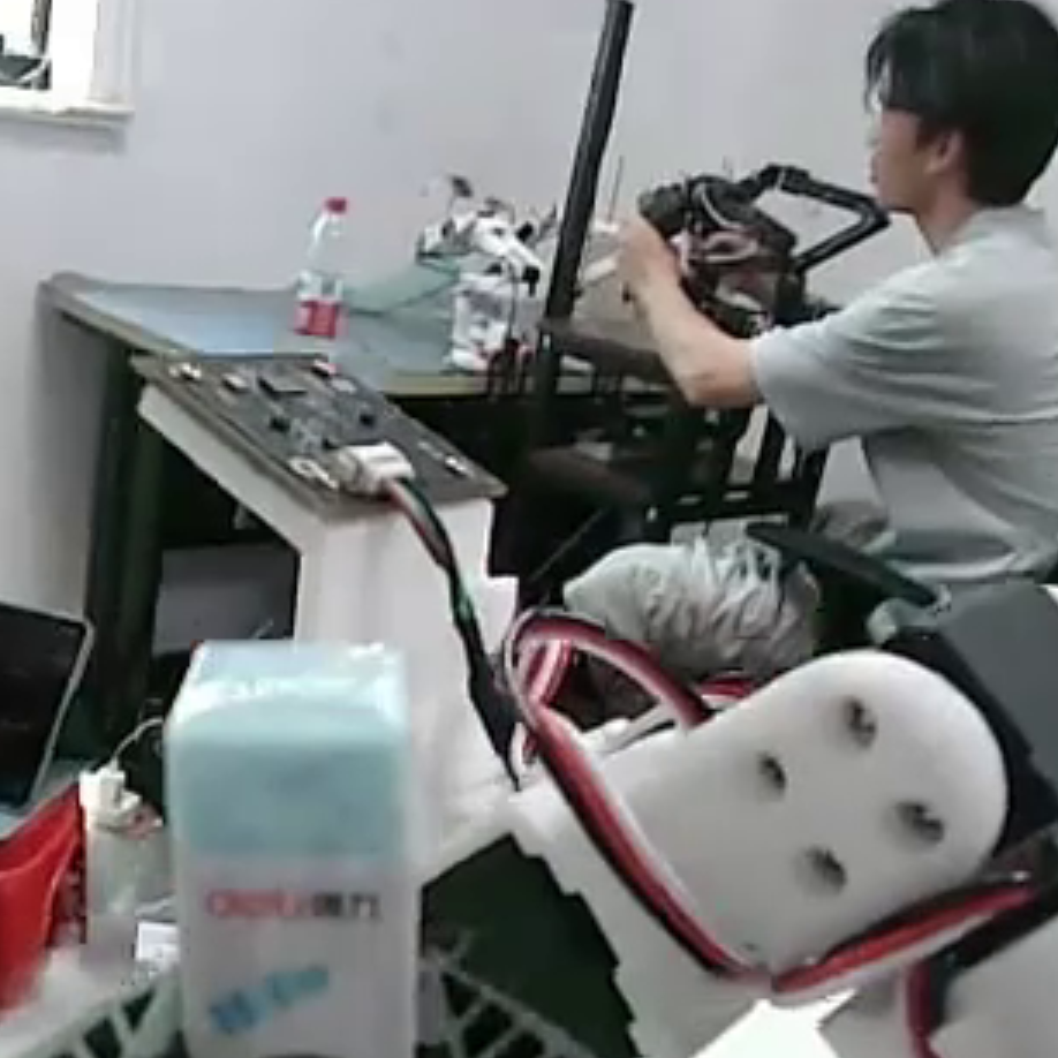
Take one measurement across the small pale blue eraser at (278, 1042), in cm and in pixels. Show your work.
Real span ≈ 1.7 cm
Edge pixels: (188, 1042), (413, 1042)
Span in the image = 413 - 188 = 225 px
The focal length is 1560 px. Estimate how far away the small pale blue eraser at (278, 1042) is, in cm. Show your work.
Distance = focal length × real span / span in the image = 1560 × 1.7 / 225 = 11.8 cm
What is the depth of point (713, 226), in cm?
198.7
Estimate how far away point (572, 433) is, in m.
2.137
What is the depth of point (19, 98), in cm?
206.9
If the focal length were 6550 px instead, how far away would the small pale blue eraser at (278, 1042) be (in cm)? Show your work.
Distance = focal length × real span / span in the image = 6550 × 1.7 / 225 = 49.5 cm
